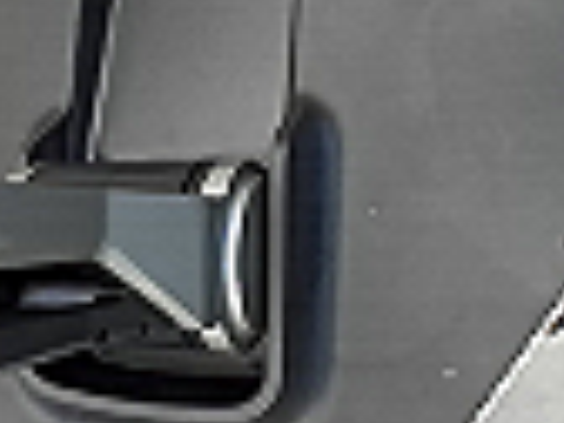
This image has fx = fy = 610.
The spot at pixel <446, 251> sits 15.1 inches from the camera.
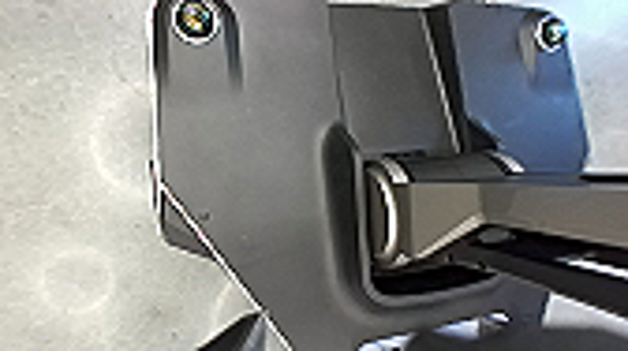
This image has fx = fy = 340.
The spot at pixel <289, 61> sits 17.1 inches from the camera.
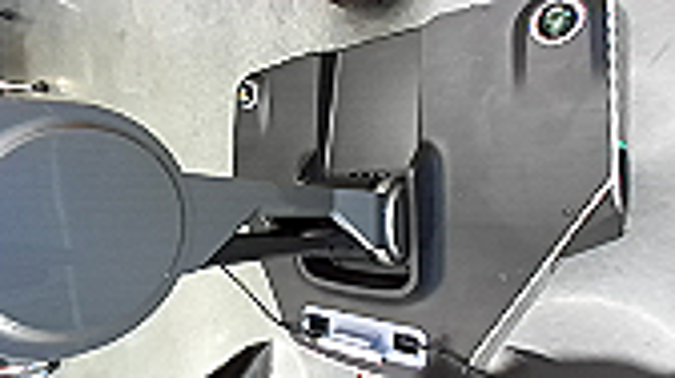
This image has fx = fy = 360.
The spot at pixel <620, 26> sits 17.4 inches from the camera.
